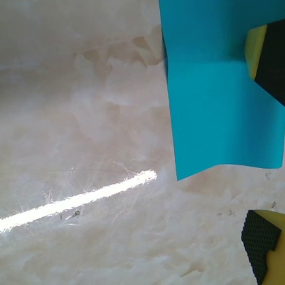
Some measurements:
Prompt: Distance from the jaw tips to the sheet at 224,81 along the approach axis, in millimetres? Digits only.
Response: 143

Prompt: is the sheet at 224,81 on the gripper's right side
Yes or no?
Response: yes

